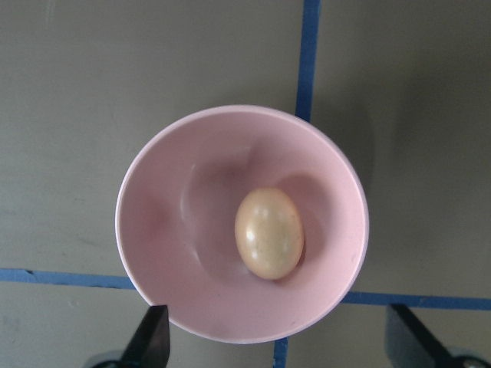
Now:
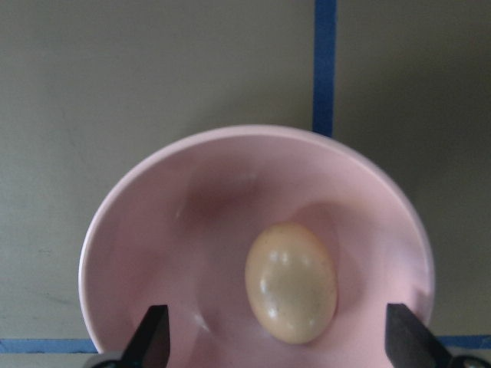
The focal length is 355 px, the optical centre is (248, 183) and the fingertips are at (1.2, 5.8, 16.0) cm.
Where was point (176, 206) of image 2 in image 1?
[189, 168]
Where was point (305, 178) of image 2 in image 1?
[287, 154]
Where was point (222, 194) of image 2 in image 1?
[224, 162]
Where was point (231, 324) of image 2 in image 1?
[221, 262]
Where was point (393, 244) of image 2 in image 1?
[347, 211]
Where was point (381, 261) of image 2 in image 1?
[337, 224]
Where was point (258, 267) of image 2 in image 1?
[245, 219]
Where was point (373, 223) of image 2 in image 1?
[332, 192]
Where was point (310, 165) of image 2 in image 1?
[291, 143]
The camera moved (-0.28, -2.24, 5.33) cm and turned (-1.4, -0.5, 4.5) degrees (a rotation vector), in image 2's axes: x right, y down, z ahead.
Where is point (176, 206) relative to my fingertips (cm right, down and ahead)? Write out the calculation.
Same point in image 1: (189, 168)
Lens distortion: small
Corrected for the turn = (189, 168) rotated by (1.4, 0.5, -4.5) degrees = (191, 164)
Parallax in y = 164 − 206 = -42 px
Pixels from centre = 164 − 183 = -19 px
Depth = (focal length × move down − pixels from centre × move ahead) ÷ parallax = (355 × (-2.24) − (-19) × 5.33) ÷ (-42) = (-795.2 − (-101.27)) ÷ (-42) = -693.93 ÷ (-42) = 16.5 cm
Right of the camera = (x − centre x) × depth ÷ focal length = (176 − 248) × 16.5 ÷ 355 = -3.3 cm
Down from the camera = (y − centre y) × depth ÷ focal length = (206 − 183) × 16.5 ÷ 355 = 1.1 cm
Offset = (right, down, depth) − fingertips = (-3.3, 1.1, 16.5) − (1.2, 5.8, 16.0) = (-4.5, -4.7, 0.5) cm
Between the fingers? no
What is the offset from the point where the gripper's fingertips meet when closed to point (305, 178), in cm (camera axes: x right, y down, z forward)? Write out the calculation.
Same point in image 1: (287, 154)
Lens distortion: small
Corrected for the turn = (287, 154) rotated by (1.4, 0.5, -4.5) degrees = (287, 142)
Parallax in y = 142 − 178 = -36 px
Pixels from centre = 142 − 183 = -41 px
Depth = (focal length × move down − pixels from centre × move ahead) ÷ parallax = (355 × (-2.24) − (-41) × 5.33) ÷ (-36) = (-795.2 − (-218.53)) ÷ (-36) = -576.67 ÷ (-36) = 16.0 cm
Right of the camera = (x − centre x) × depth ÷ focal length = (305 − 248) × 16.0 ÷ 355 = 2.6 cm
Down from the camera = (y − centre y) × depth ÷ focal length = (178 − 183) × 16.0 ÷ 355 = -0.2 cm
Offset = (right, down, depth) − fingertips = (2.6, -0.2, 16.0) − (1.2, 5.8, 16.0) = (1.4, -6.0, 0.0) cm
Between the fingers? no
